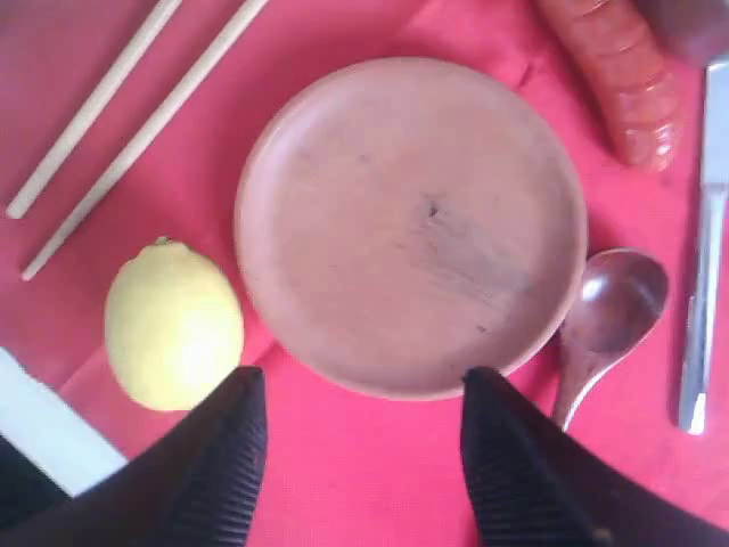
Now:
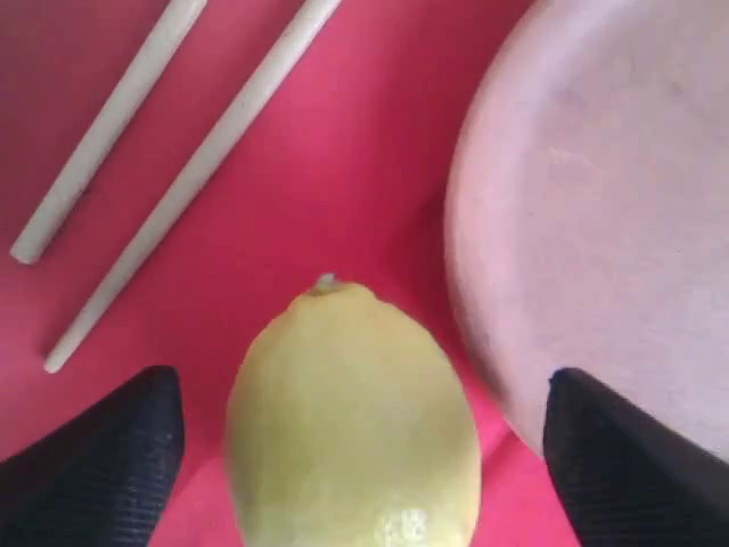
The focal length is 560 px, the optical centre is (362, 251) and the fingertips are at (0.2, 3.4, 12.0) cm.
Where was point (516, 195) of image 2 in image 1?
[276, 206]
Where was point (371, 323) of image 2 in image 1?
[180, 263]
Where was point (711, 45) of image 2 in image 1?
[382, 136]
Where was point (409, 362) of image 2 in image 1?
[201, 286]
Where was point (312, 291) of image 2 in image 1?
[153, 244]
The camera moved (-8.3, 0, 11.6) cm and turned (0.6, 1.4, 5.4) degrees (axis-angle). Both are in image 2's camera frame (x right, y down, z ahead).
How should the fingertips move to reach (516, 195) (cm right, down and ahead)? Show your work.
In image 1: (276, 206)
Lens distortion: small
Without the rotation = (276, 206) rotated by (-0.6, -1.4, -5.4) degrees = (258, 221)
Shift in x = 258 − 516 = -258 px
Pixels from centre = 258 − 362 = -104 px
Depth = (focal length × move right − pixels from centre × move ahead) / shift = (560 × (-8.3) − (-104) × 11.6) / (-258) = (-4648 − (-1206.4)) / (-258) = -3441.6 / (-258) = 13.3 cm
Right of the camera = (x − centre x) × depth / focal length = (516 − 362) × 13.3 / 560 = 3.7 cm
Down from the camera = (y − centre y) × depth / focal length = (195 − 251) × 13.3 / 560 = -1.3 cm
Offset = (right, down, depth) − fingertips = (3.7, -1.3, 13.3) − (0.2, 3.4, 12.0) = (3.5, -4.7, 1.3) cm
If I closed now, would that point be between the fingertips? no
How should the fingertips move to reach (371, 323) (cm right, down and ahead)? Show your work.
In image 1: (180, 263)
Lens distortion: small
Without the rotation = (180, 263) rotated by (-0.6, -1.4, -5.4) degrees = (167, 287)
Shift in x = 167 − 371 = -204 px
Pixels from centre = 167 − 362 = -195 px
Depth = (focal length × move right − pixels from centre × move ahead) / shift = (560 × (-8.3) − (-195) × 11.6) / (-204) = (-4648 − (-2262)) / (-204) = -2386 / (-204) = 11.7 cm
Right of the camera = (x − centre x) × depth / focal length = (371 − 362) × 11.7 / 560 = 0.2 cm
Down from the camera = (y − centre y) × depth / focal length = (323 − 251) × 11.7 / 560 = 1.5 cm
Offset = (right, down, depth) − fingertips = (0.2, 1.5, 11.7) − (0.2, 3.4, 12.0) = (0.0, -1.9, -0.3) cm
If I closed now, would that point be between the fingertips? no
